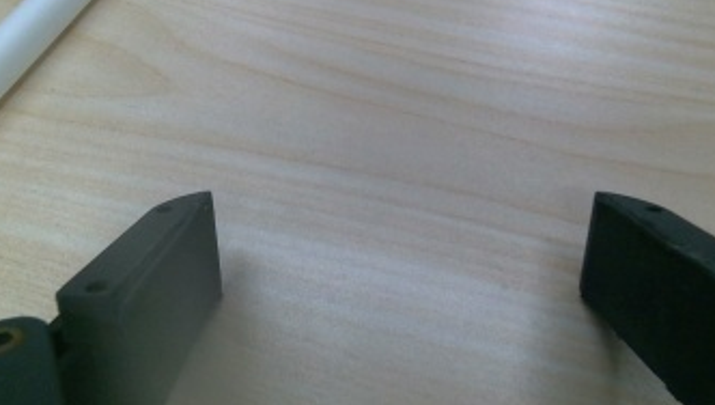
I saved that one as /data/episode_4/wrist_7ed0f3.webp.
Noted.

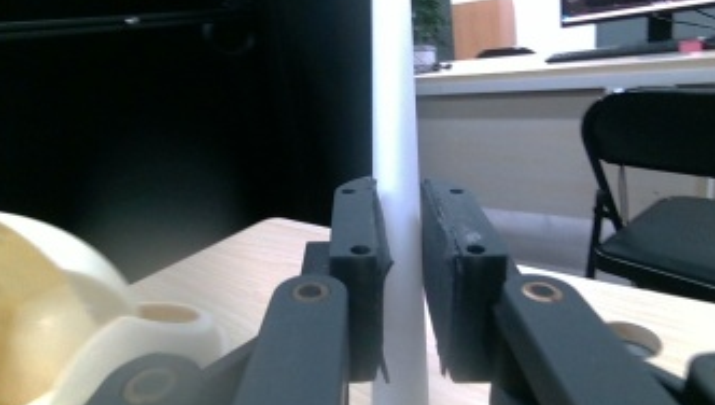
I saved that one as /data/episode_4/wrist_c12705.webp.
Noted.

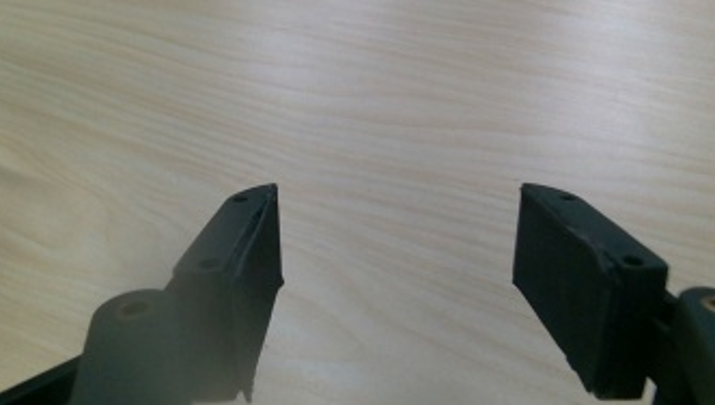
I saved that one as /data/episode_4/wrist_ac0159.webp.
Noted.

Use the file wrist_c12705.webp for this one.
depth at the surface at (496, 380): 0.078 m
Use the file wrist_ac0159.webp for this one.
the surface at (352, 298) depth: 0.172 m
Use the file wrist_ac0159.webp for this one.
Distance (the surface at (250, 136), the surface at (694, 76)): 0.234 m
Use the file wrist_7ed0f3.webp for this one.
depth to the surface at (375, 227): 0.116 m
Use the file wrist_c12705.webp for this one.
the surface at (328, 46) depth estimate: 1.172 m
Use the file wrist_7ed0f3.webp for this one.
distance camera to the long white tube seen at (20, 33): 0.134 m
